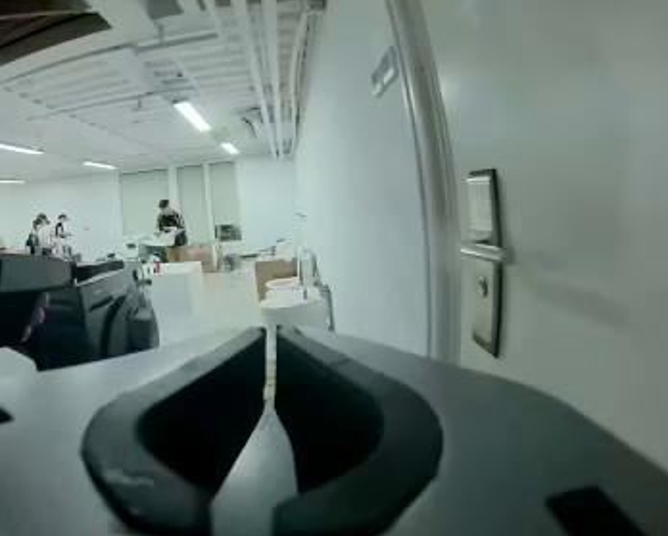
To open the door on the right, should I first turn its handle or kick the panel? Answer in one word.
Turn
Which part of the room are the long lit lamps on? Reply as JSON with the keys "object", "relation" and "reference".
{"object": "long lit lamps", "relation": "on", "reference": "ceiling"}
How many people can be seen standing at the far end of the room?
There are three people at the far end of the room.
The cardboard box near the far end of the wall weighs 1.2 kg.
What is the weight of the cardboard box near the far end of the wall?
1.2 kg
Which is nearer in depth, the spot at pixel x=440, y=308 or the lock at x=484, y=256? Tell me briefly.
The lock at x=484, y=256, it seems.
